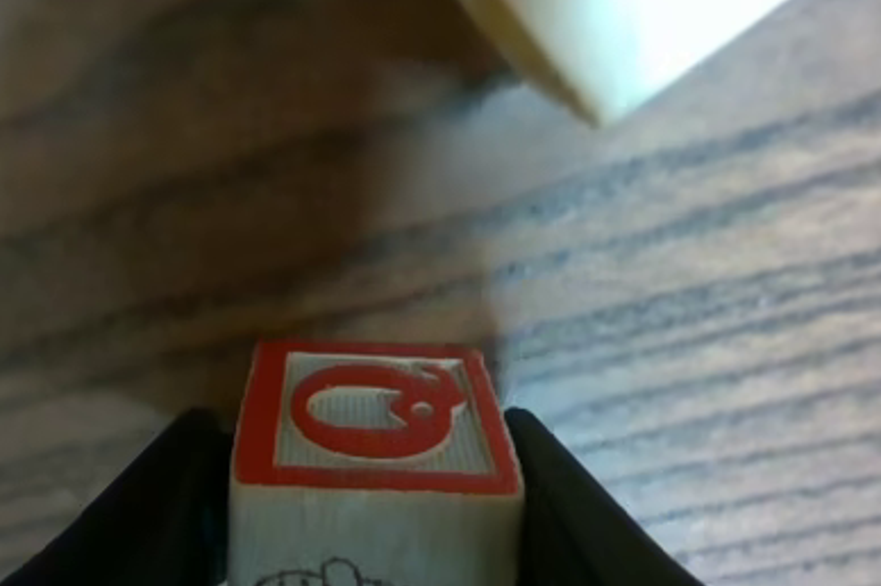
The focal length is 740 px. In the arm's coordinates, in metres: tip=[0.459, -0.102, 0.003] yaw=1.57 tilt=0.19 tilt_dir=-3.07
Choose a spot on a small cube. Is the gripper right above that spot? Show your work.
Small cube: at (371, 421)
Going straight down, the gripper lands at: (331, 450)
Offset right in the image: about 0.005 m
Offset up in the image: about 0.012 m
Image right, in the arm's axes = (cos(yaw), sin(yaw)) = (cos(1.57), sin(1.57)) = (0.001, 1.000)
Image up, in the arm's axes = (-sin(yaw), cos(yaw)) = (-1.000, 0.001)
Move = offset right * image right + offset up * image up = 0.005 * (0.001, 1.000) + 0.012 * (-1.000, 0.001) = (-0.012, 0.005) m
Target = tip + move = (0.459, -0.102) + (-0.012, 0.005) = (0.447, -0.097) m
Length of the move = sqrt((-0.012)^2 + 0.005^2) = 0.013 m
Lined up (within 0.02 m)? 0.013 < 0.02, so yes
